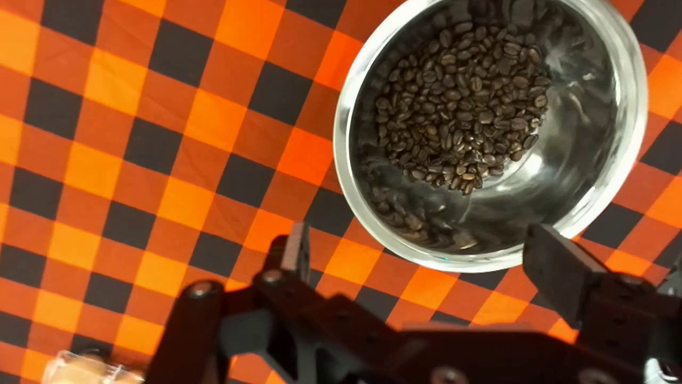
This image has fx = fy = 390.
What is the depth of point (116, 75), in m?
0.305
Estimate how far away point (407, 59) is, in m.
0.285
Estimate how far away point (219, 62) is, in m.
0.302
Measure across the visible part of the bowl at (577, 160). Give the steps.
Real size ≈ 20.0 cm
Opposite edges: (333, 136), (642, 136)
Size in the image = 642 - 333 = 309 px
